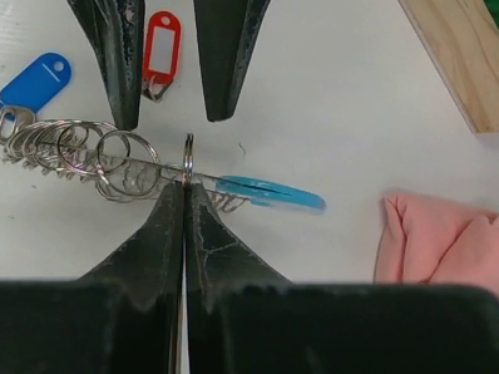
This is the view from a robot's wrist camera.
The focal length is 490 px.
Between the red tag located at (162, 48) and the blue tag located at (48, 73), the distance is 7.3 cm.
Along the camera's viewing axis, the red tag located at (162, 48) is 31.1 cm out.
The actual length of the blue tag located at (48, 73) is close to 4.1 cm.
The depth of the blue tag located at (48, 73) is 28.4 cm.
